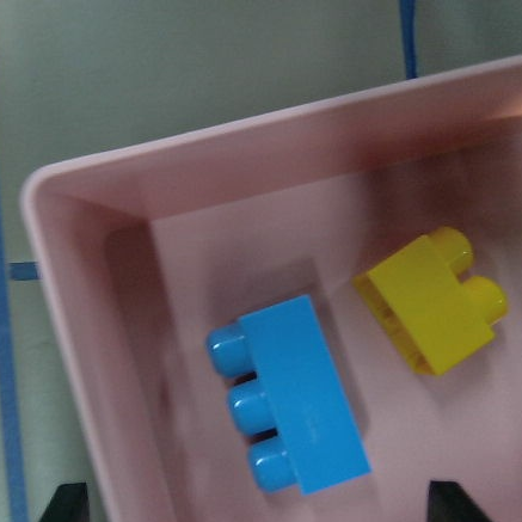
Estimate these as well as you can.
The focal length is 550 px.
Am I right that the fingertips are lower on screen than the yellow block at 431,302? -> yes
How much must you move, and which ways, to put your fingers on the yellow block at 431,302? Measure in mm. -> 95 millimeters right / 37 millimeters up / 126 millimeters forward
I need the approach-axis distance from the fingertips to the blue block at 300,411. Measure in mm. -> 117 millimeters
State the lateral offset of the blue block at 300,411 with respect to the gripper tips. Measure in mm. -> 28 millimeters right
